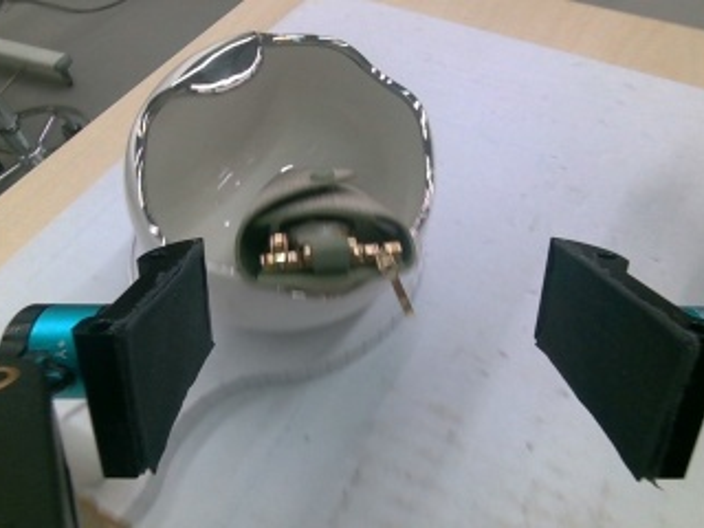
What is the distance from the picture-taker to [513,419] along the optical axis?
22.6cm

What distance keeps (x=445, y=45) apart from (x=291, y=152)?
0.689 feet

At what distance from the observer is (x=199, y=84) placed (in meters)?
0.206

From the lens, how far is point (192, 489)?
0.204m

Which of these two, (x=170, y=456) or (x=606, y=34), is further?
(x=606, y=34)

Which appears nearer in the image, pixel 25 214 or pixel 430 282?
pixel 430 282

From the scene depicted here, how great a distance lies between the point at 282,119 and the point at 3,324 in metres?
0.185

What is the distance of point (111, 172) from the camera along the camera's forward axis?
307mm

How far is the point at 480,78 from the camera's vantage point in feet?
1.190

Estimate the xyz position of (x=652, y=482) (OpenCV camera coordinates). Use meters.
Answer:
(0.128, 0.093, 0.207)

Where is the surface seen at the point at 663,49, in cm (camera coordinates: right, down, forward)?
(24.8, -17.2, 38.9)

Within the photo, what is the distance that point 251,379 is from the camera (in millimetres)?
228

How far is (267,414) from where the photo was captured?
0.735 feet

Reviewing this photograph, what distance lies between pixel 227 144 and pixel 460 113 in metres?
0.182

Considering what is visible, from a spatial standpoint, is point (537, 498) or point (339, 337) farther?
point (339, 337)

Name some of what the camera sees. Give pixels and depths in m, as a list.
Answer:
- white bowl [278, 166]: 0.252 m

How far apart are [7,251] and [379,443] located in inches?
9.66

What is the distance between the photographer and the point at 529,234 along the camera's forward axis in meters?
0.284
